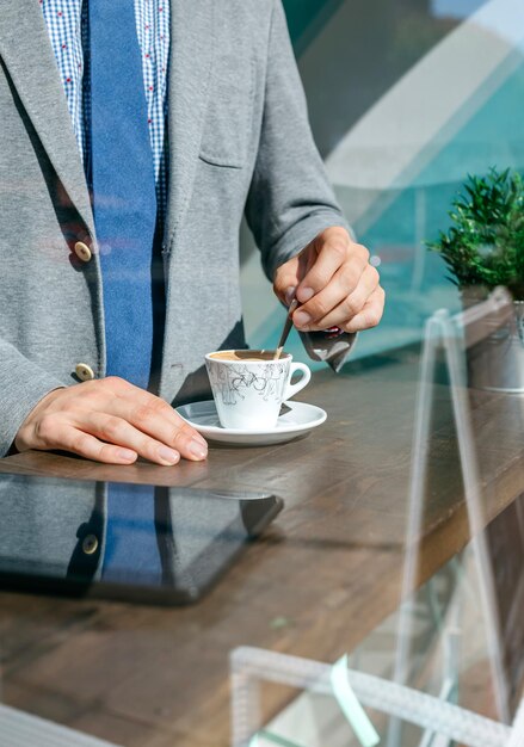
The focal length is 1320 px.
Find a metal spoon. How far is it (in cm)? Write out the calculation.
Location: (285, 328)
Opposite edges: (276, 359), (295, 298)
Apparent span = sqrt((295 - 276)^2 + (359 - 298)^2) = 64 px
Physical span: about 6.6 cm
Depth = focal length * physical span / apparent span = 1320 * 6.6 / 64 = 136.1 cm
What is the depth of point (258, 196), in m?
1.780
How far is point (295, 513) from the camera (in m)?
1.051
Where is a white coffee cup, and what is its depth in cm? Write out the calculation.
Location: (252, 387)
Opposite edges: (211, 390), (310, 377)
Apparent span = sqrt((310 - 211)^2 + (390 - 377)^2) = 100 px
Physical span: about 9.4 cm
Depth = focal length * physical span / apparent span = 1320 * 9.4 / 100 = 124.1 cm
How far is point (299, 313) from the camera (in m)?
1.328
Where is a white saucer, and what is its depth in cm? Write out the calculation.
Location: (253, 438)
Opposite edges: (177, 412), (320, 424)
Apparent span = sqrt((320 - 177)^2 + (424 - 412)^2) = 144 px
Physical span: about 14.2 cm
Depth = focal length * physical span / apparent span = 1320 * 14.2 / 144 = 130.2 cm
